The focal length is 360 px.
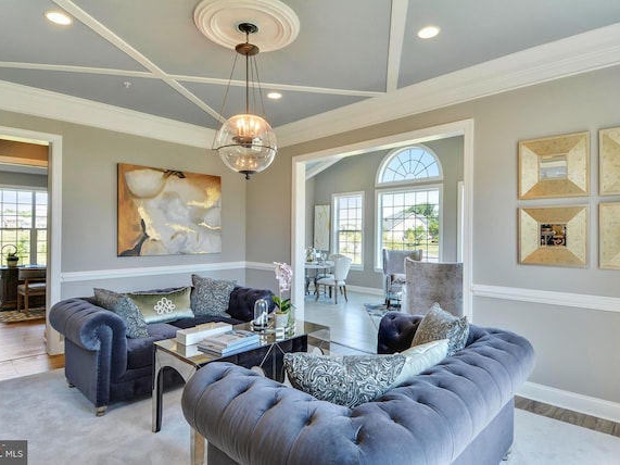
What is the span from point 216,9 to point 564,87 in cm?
273

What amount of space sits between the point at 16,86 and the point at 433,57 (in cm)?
410

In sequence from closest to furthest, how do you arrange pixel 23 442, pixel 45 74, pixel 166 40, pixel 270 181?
pixel 23 442 < pixel 166 40 < pixel 45 74 < pixel 270 181

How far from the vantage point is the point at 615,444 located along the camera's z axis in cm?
245

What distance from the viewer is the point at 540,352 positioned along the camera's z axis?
308cm

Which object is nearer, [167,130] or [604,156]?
[604,156]

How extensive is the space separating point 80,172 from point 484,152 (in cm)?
434

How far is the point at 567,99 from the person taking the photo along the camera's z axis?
9.71 feet

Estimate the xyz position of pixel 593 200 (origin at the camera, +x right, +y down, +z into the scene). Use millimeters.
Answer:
(2170, -246, 2846)

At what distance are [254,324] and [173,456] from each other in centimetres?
106

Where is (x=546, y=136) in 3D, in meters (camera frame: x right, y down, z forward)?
(1.94, -0.79, 3.04)

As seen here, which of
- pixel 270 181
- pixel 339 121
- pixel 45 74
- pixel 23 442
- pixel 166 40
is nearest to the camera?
pixel 23 442

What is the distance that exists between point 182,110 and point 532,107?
371 centimetres

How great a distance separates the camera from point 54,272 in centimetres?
397

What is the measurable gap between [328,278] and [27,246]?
6628mm

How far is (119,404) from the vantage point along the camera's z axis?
287cm

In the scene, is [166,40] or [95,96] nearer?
[166,40]

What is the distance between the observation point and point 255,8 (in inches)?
90.1

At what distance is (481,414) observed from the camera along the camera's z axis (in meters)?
1.38

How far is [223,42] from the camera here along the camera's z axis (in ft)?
8.98

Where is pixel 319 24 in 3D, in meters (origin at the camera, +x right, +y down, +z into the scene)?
(0.07, -1.47, 2.57)

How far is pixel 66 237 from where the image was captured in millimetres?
4058

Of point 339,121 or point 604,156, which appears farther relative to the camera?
point 339,121
